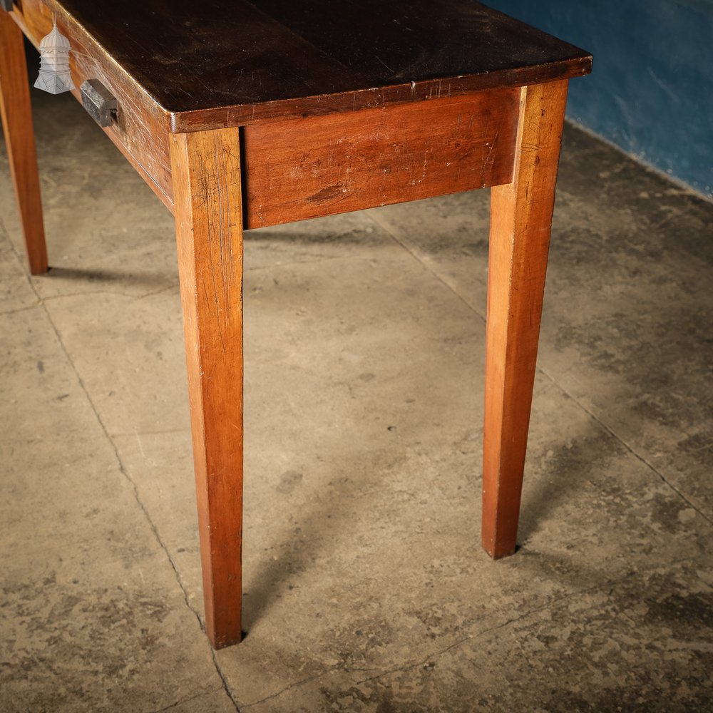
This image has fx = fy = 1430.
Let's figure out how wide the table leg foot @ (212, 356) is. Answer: 0.07 m
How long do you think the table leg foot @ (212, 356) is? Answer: 0.64 m
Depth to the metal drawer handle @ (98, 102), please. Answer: 1.83 m
